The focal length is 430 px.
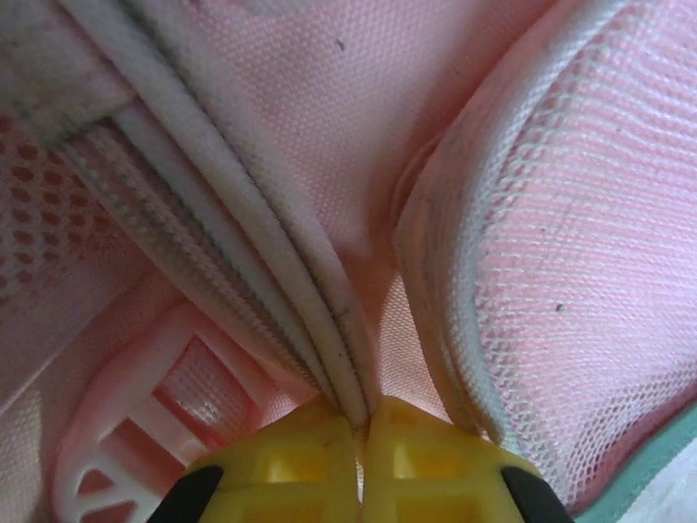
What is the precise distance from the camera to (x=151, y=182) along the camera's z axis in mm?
69

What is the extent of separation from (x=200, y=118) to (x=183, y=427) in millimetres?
60

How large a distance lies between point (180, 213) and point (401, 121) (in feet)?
0.147

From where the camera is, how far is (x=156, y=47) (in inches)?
2.56

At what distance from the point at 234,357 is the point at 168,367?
13 mm

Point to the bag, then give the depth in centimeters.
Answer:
[328, 163], 8.3 centimeters

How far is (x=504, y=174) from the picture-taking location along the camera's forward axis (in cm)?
7.4

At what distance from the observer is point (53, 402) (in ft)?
0.266

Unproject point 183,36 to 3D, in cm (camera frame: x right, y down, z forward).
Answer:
(-2.5, -3.5, 6.5)

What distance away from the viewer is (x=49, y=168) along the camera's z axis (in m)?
0.073

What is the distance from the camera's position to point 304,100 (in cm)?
7.8

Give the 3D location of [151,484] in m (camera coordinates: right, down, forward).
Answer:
(-0.040, 0.045, 0.087)

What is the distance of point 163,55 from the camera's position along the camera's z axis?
0.215ft

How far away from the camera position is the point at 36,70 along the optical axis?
2.45 inches

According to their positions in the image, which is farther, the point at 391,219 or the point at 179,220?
the point at 391,219

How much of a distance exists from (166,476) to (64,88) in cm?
7.4
